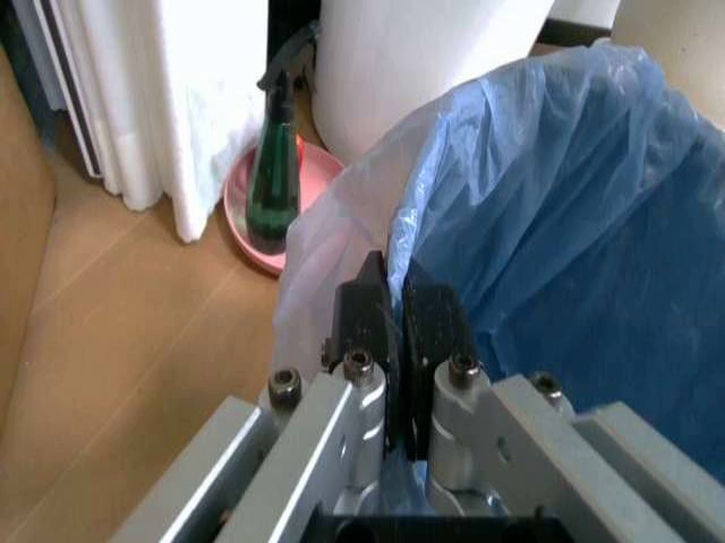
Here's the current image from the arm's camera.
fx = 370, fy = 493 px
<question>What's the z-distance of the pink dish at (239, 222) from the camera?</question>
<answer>529 mm</answer>
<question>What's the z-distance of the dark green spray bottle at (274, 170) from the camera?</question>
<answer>470 mm</answer>
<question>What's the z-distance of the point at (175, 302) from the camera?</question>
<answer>475 mm</answer>
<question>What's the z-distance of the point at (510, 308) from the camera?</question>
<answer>250 mm</answer>
